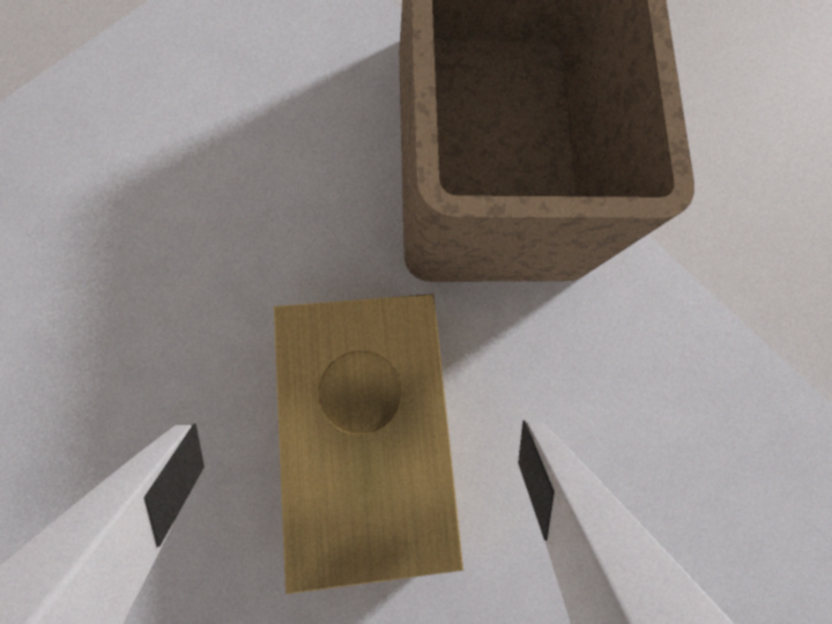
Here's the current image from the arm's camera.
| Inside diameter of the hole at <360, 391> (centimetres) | 2.3 |
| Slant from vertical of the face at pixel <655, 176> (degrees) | 0 |
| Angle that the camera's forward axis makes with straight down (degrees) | 12 |
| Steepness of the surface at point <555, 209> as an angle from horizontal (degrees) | 0 |
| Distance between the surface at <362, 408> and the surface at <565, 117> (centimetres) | 13.1 |
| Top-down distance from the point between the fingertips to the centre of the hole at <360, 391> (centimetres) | 1.3 |
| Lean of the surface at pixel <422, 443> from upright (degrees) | 90 |
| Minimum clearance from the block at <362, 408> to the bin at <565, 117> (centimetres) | 1.0 |
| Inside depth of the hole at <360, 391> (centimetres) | 0.3 |
